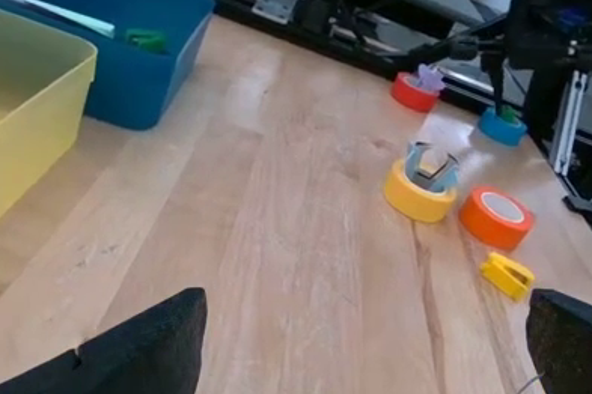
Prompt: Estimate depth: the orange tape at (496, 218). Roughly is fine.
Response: ~42cm.

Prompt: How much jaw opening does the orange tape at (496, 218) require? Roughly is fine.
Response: ~6cm.

